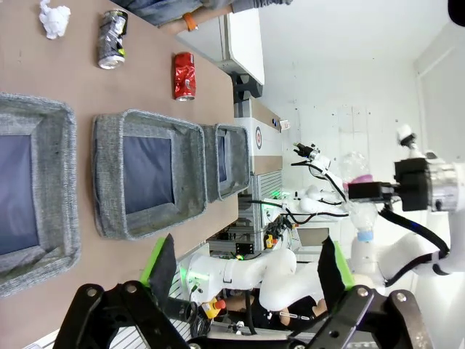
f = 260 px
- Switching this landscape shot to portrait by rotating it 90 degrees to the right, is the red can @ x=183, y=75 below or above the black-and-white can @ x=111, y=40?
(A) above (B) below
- (B) below
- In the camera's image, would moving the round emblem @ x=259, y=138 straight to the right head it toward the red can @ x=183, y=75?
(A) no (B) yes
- (A) no
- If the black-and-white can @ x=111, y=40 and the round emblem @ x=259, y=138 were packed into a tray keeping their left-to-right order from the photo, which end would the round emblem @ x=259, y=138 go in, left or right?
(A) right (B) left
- (A) right
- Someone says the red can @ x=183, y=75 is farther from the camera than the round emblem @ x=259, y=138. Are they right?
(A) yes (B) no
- (B) no
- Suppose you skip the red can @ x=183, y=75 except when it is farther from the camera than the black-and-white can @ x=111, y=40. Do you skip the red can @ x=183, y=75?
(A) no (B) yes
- (A) no
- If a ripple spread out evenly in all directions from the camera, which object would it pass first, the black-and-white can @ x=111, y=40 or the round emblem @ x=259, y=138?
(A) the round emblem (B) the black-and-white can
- (B) the black-and-white can
